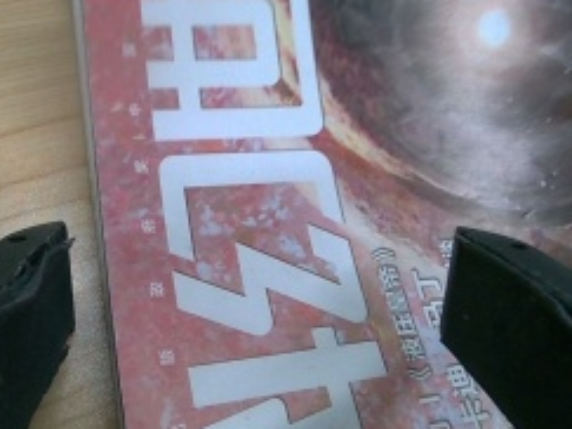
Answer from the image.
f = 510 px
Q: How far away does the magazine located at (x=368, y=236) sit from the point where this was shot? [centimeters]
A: 11.0 cm
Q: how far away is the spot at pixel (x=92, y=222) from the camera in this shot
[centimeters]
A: 11.1 cm
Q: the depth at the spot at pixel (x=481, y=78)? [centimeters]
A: 14.5 cm
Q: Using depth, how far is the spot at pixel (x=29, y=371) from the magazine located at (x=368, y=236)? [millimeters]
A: 70 mm
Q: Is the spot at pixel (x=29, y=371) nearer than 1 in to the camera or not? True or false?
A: false
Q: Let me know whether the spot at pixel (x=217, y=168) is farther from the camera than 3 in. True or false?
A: true
